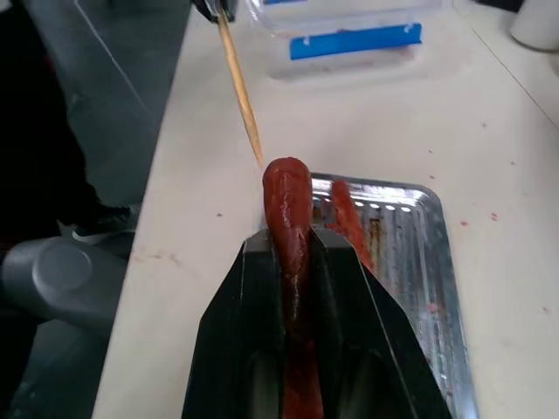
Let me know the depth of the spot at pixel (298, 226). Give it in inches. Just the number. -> 3.4
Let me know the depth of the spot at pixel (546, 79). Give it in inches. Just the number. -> 16.4
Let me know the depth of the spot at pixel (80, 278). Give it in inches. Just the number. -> 15.2
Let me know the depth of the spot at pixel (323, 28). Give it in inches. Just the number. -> 14.0
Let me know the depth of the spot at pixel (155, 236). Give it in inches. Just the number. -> 10.7
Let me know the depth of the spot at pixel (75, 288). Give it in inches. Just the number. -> 14.9
